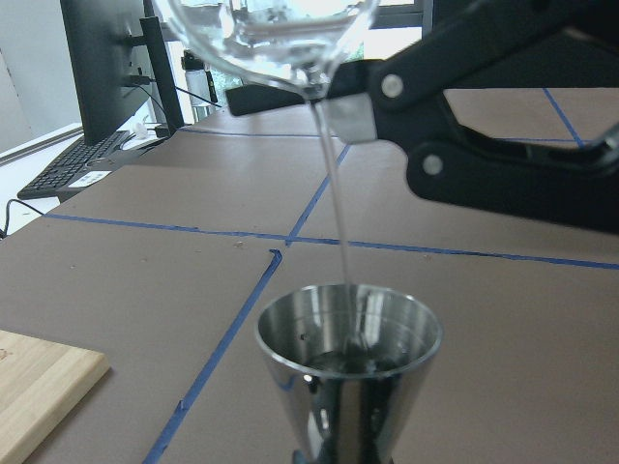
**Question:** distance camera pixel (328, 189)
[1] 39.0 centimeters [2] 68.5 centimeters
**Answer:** 2

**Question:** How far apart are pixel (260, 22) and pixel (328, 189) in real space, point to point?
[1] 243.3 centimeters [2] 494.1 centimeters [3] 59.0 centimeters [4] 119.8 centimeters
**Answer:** 3

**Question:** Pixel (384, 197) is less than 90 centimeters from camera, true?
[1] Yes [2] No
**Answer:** 1

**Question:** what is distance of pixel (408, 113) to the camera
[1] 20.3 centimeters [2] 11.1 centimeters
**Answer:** 2

